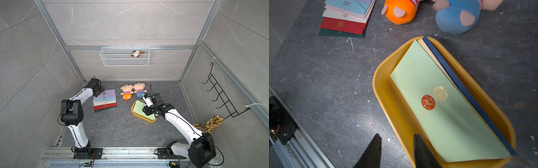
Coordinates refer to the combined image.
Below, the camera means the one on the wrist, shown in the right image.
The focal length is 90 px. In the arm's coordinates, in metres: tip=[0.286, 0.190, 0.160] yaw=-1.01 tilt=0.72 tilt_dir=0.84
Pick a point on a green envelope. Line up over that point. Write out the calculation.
Green envelope: at (436, 116)
Going straight down, the gripper lands at: (412, 119)
Error right in the picture ≈ 0.051 m
Error up in the picture ≈ 0.012 m
Picture right, in the arm's axes = (cos(yaw), sin(yaw)) = (cos(-1.01), sin(-1.01)) = (0.532, -0.847)
Picture up, in the arm's axes = (-sin(yaw), cos(yaw)) = (0.847, 0.532)
Move = error right * picture right + error up * picture up = 0.051 * (0.532, -0.847) + 0.012 * (0.847, 0.532) = (0.037, -0.037) m
Goal = tip + move = (0.286, 0.190) + (0.037, -0.037) = (0.323, 0.153) m
Distance to move = sqrt(0.037^2 + (-0.037)^2) = 0.052 m
Lined up to begin with (within 0.02 m)? 0.052 >= 0.02, so no
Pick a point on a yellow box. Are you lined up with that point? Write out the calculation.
Yellow box: at (381, 93)
Going straight down, the gripper lands at: (412, 119)
Error right in the picture ≈ -0.065 m
Error up in the picture ≈ 0.056 m
Picture right, in the arm's axes = (cos(yaw), sin(yaw)) = (cos(-1.01), sin(-1.01)) = (0.532, -0.847)
Picture up, in the arm's axes = (-sin(yaw), cos(yaw)) = (0.847, 0.532)
Move = error right * picture right + error up * picture up = -0.065 * (0.532, -0.847) + 0.056 * (0.847, 0.532) = (0.013, 0.085) m
Goal = tip + move = (0.286, 0.190) + (0.013, 0.085) = (0.299, 0.275) m
Distance to move = sqrt(0.013^2 + 0.085^2) = 0.086 m
Lined up (within 0.02 m)? 0.086 >= 0.02, so no
